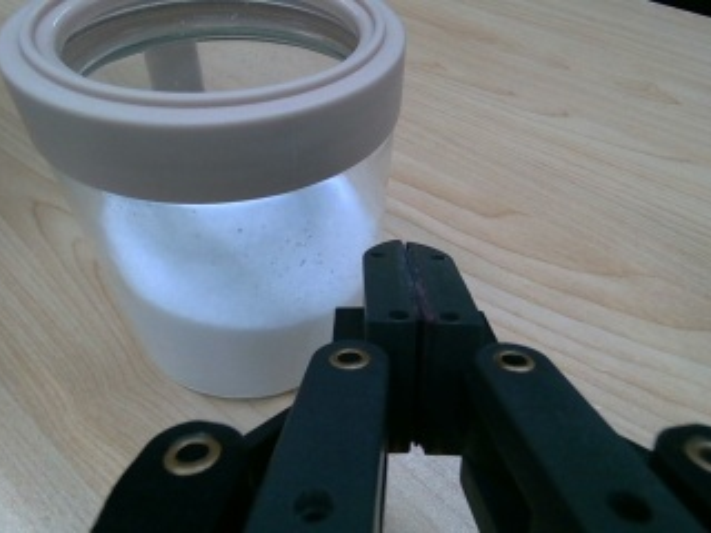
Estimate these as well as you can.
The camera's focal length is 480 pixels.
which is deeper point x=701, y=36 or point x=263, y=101 point x=701, y=36
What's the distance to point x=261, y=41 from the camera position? 5.2 inches
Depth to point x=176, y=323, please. 4.6 inches
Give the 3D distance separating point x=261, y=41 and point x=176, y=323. 3.1 inches
